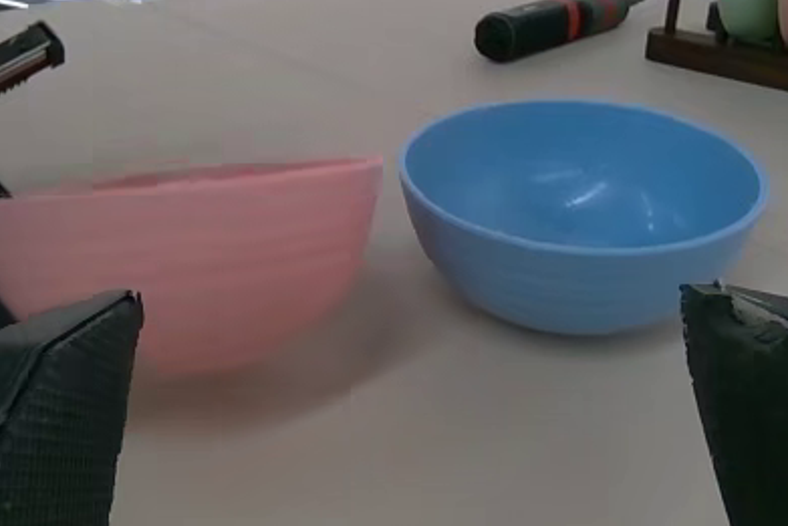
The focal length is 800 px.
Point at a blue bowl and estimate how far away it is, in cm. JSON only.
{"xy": [567, 216], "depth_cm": 33.6}
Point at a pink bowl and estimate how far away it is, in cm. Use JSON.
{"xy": [240, 256], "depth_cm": 20.9}
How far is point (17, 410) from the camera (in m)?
0.067
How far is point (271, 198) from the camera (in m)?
0.207
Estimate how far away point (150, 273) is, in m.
0.205
